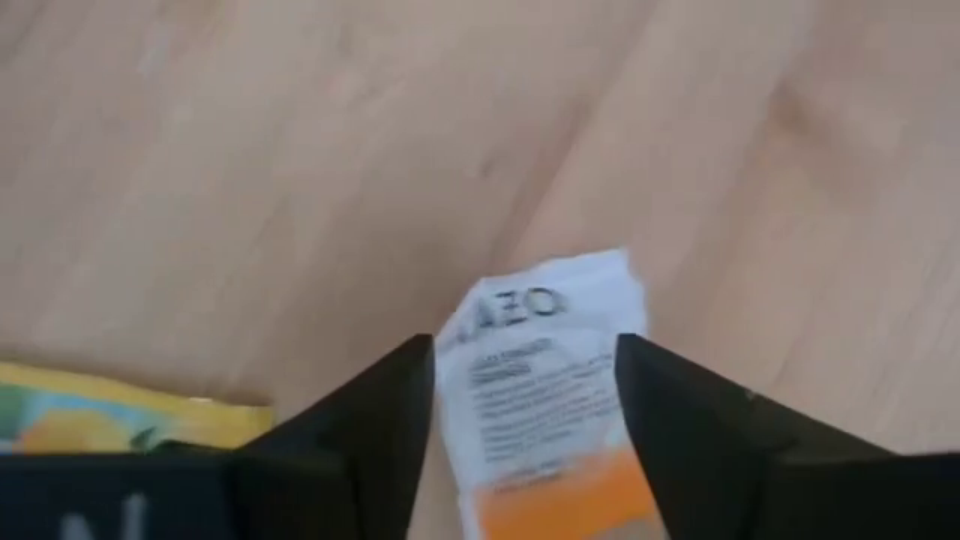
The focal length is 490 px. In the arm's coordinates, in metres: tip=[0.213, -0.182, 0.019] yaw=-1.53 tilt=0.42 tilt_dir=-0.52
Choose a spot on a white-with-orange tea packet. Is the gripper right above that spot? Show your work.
White-with-orange tea packet: at (548, 392)
Spot straight below the gripper: (501, 345)
Offset right in the picture: about 0.013 m
Offset up in the picture: about -0.015 m
Picture right, in the arm's axes = (cos(yaw), sin(yaw)) = (cos(-1.53), sin(-1.53)) = (0.041, -0.999)
Picture up, in the arm's axes = (-sin(yaw), cos(yaw)) = (0.999, 0.041)
Move = offset right * picture right + offset up * picture up = 0.013 * (0.041, -0.999) + (-0.015) * (0.999, 0.041) = (-0.014, -0.014) m
Goal = tip + move = (0.213, -0.182) + (-0.014, -0.014) = (0.199, -0.196) m
Distance to move = sqrt((-0.014)^2 + (-0.014)^2) = 0.01980 m
Lined up (within 0.02 m)? 0.01980 < 0.02, so yes
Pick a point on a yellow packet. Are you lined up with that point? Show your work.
Yellow packet: at (90, 423)
Spot straight below the gripper: (501, 345)
Offset right in the picture: about -0.102 m
Offset up in the picture: about -0.017 m
Picture right, in the arm's axes = (cos(yaw), sin(yaw)) = (cos(-1.53), sin(-1.53)) = (0.041, -0.999)
Picture up, in the arm's axes = (-sin(yaw), cos(yaw)) = (0.999, 0.041)
Move = offset right * picture right + offset up * picture up = -0.102 * (0.041, -0.999) + (-0.017) * (0.999, 0.041) = (-0.021, 0.101) m
Goal = tip + move = (0.213, -0.182) + (-0.021, 0.101) = (0.192, -0.081) m
Distance to move = sqrt((-0.021)^2 + 0.101^2) = 0.103 m
Lined up (within 0.02 m)? 0.103 >= 0.02, so no
